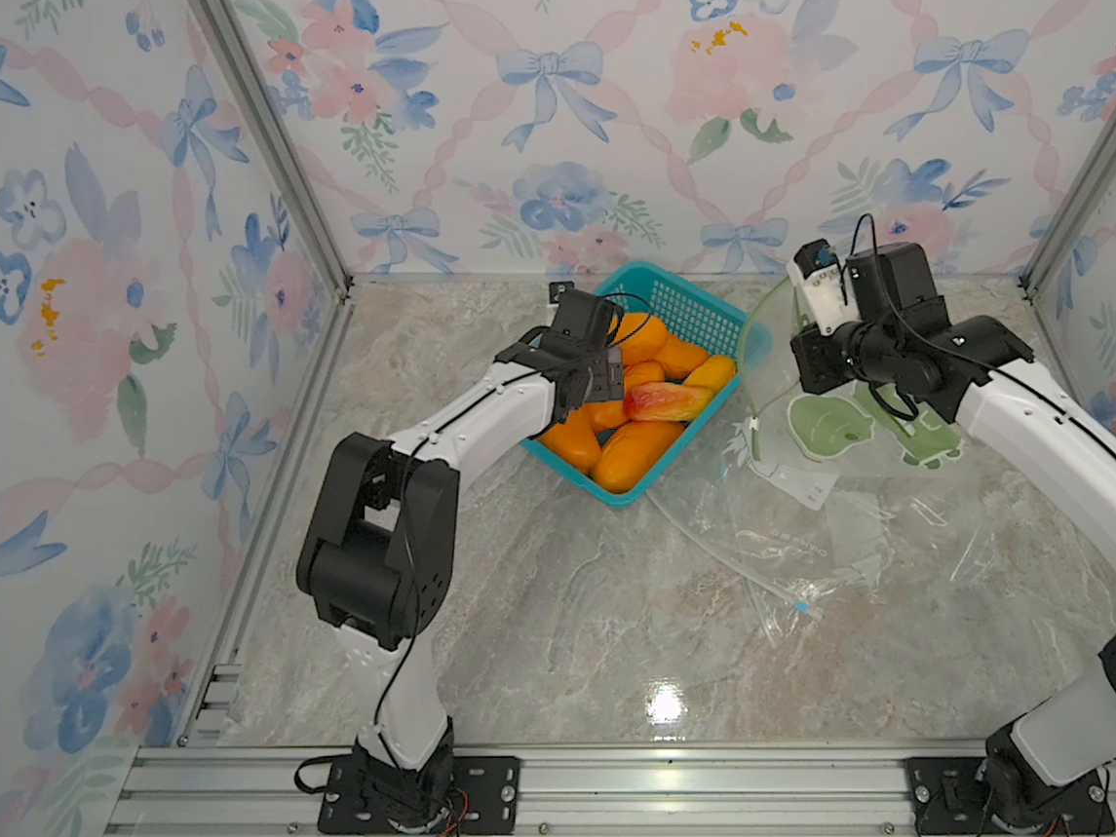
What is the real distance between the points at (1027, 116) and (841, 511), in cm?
62.1
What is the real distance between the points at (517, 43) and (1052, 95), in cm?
74.0
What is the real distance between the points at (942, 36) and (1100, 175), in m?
0.342
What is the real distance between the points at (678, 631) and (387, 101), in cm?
80.5
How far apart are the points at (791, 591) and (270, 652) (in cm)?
61.8
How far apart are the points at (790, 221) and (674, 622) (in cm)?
65.3
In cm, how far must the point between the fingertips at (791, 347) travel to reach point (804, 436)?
11.3
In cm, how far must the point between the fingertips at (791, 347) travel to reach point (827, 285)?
11.8
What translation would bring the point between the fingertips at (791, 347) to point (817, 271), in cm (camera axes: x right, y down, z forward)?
0.3, -7.5, -11.2
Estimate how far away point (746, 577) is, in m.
0.896
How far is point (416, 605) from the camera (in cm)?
50.4
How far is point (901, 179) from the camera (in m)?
1.121
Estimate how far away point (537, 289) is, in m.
1.223
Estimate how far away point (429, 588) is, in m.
0.512
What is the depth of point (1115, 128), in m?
1.025
